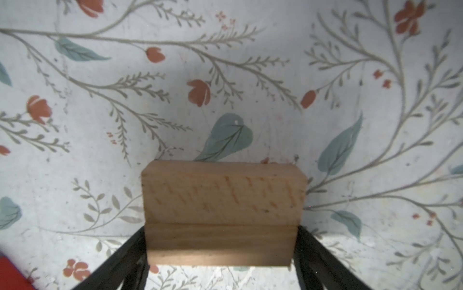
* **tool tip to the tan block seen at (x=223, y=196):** 33 mm
